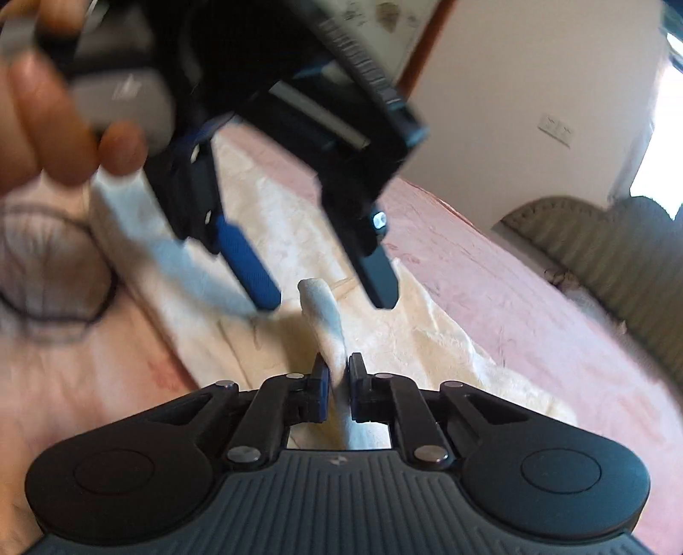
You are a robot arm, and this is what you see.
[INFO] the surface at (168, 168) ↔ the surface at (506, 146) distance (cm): 149.4
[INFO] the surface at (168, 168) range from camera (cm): 12.4
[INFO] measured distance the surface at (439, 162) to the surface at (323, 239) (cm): 137.3
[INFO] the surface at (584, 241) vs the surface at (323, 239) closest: surface at (323, 239)
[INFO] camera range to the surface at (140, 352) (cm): 13.6
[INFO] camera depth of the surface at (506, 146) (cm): 121.3
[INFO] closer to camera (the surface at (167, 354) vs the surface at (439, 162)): surface at (167, 354)
